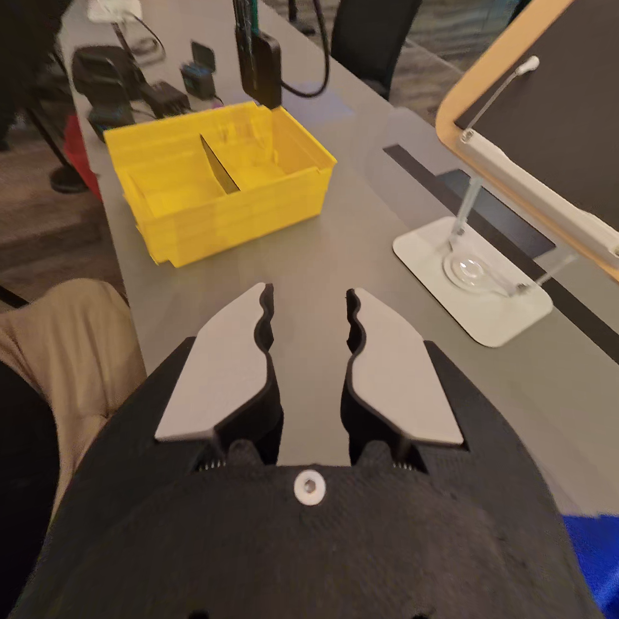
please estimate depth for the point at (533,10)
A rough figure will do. 11 inches
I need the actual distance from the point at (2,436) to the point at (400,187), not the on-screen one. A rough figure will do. 26 inches
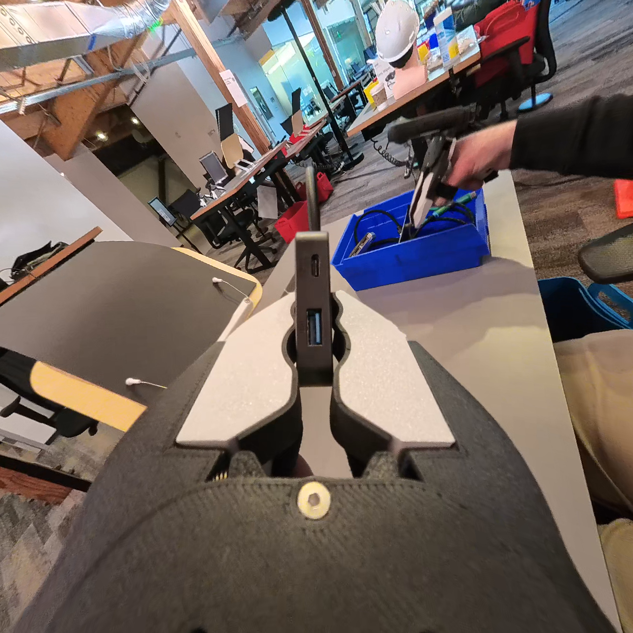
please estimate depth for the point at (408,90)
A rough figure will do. 60 inches
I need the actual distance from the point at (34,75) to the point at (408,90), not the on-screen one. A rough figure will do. 205 inches
